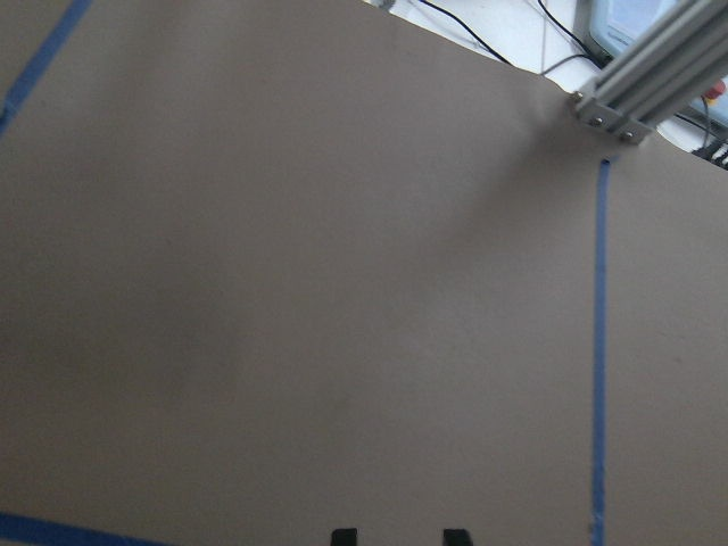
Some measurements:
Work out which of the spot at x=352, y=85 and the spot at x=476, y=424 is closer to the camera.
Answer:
I'd say the spot at x=476, y=424.
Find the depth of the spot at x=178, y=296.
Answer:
Estimated at 11.1 inches.
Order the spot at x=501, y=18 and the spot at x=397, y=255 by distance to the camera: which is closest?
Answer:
The spot at x=397, y=255 is closer.
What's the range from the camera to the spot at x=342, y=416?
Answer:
It's roughly 11.4 inches from the lens.
